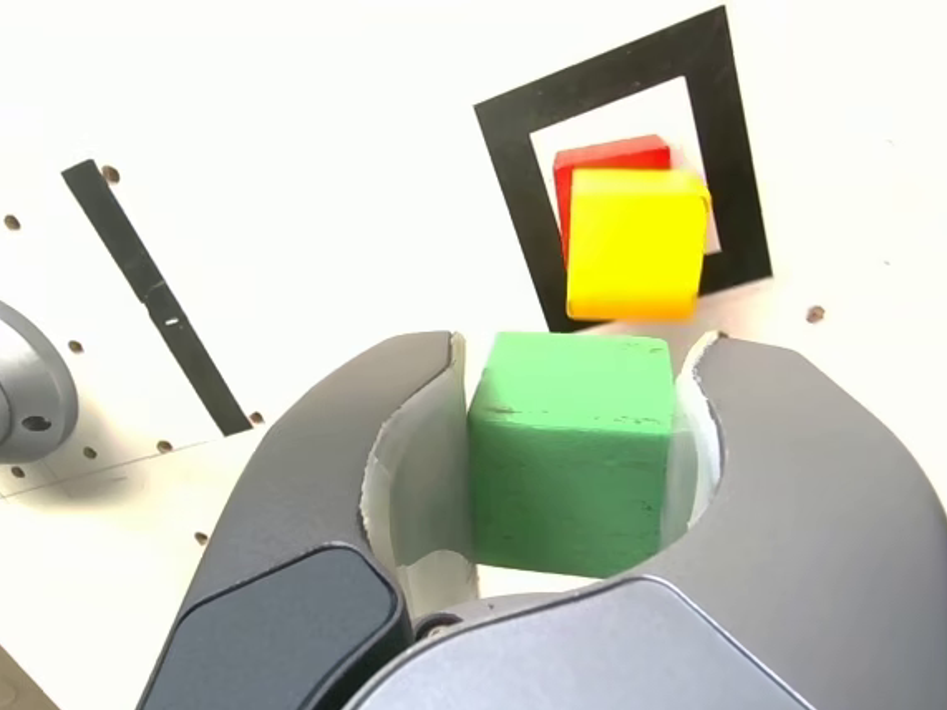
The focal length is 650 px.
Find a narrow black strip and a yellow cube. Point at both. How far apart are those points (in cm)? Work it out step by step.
Narrow black strip: pixel (93, 194), depth ≈ 30.2 cm
Yellow cube: pixel (639, 223), depth ≈ 19.1 cm
Difference in the image plane ≈ 23.0 cm
Depth difference = 30.2 - 19.1 = 11.1 cm
Total distance = √(difference in the image plane² + depth difference²) = √(23.0² + 11.1²) = 25.5 cm
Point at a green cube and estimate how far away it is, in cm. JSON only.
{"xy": [594, 427], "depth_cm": 10.6}
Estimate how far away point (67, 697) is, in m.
0.512
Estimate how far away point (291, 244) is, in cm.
29.9
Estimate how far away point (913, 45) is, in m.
0.228
